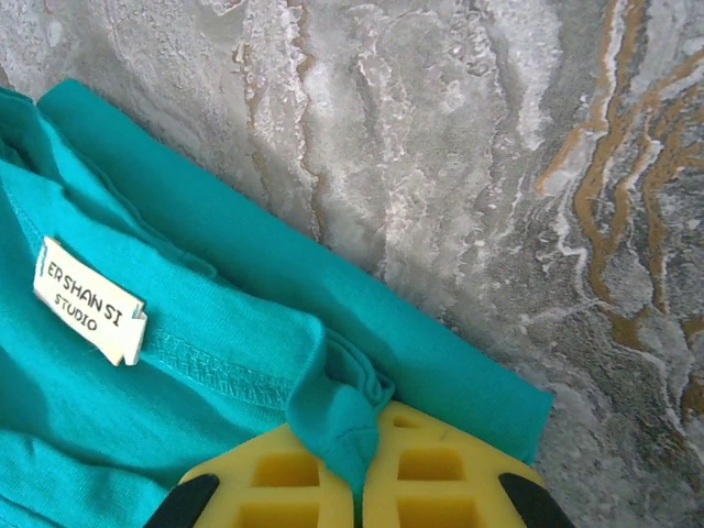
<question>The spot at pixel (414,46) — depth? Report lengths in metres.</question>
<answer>~0.100 meters</answer>
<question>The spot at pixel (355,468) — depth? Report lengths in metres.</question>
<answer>~0.066 meters</answer>
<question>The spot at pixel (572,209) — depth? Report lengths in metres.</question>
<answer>~0.084 meters</answer>
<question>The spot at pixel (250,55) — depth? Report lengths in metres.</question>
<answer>~0.124 meters</answer>
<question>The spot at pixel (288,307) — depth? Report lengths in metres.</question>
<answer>~0.098 meters</answer>
